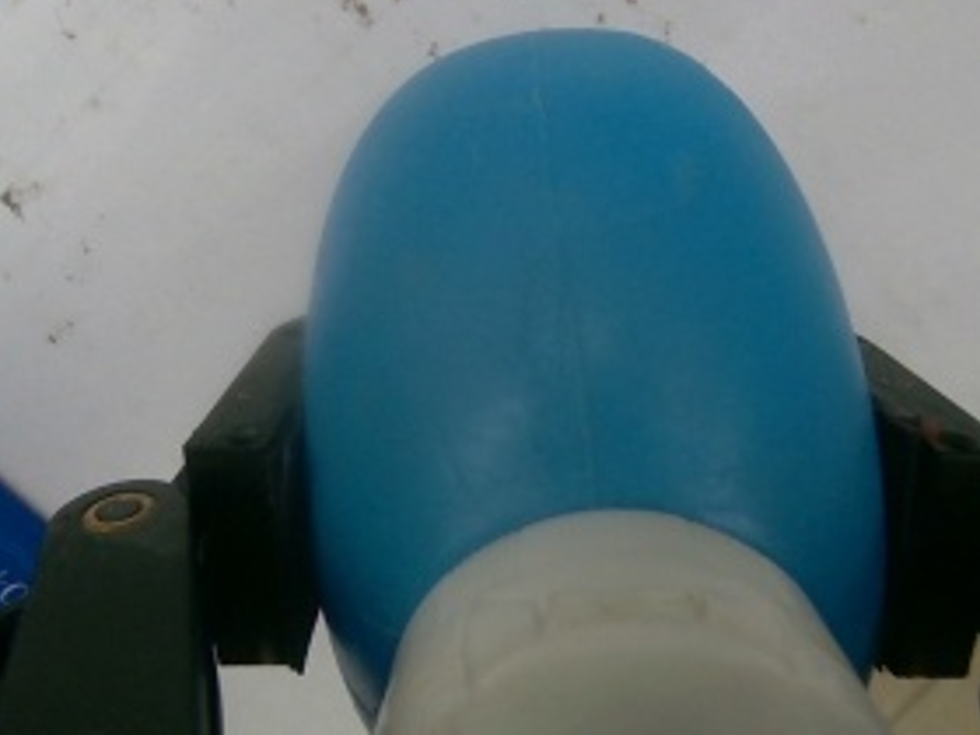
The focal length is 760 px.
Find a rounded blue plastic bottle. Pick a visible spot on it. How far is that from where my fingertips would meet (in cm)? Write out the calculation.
Where the fingertips would meet: at (547, 366), depth ≈ 11.4 cm
Rounded blue plastic bottle: at (582, 355), depth ≈ 7.6 cm
Ahead = object depth − fingertip depth = 7.6 − 11.4 = -3.8 cm
Right of the fingertips ≈ 0.0 cm
Down from the fingertips ≈ -0.4 cm
Total distance = √(ahead² + right² + down²) = √((-3.8)² + 0.0² + (-0.4)²) = 3.8 cm
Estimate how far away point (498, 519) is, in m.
0.070
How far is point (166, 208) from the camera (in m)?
0.230
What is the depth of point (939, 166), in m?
0.228
